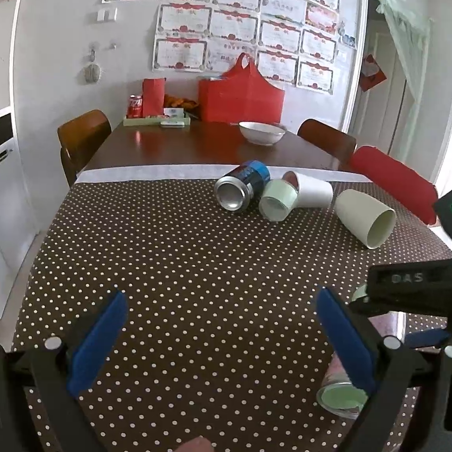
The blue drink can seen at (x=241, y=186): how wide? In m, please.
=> 0.063 metres
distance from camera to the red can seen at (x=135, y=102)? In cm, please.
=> 98.6 centimetres
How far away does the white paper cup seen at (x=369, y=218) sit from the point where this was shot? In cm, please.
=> 34.6 centimetres
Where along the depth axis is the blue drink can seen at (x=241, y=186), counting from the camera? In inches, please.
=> 15.3 inches
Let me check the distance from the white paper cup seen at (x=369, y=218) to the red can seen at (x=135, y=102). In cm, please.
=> 105.8 centimetres
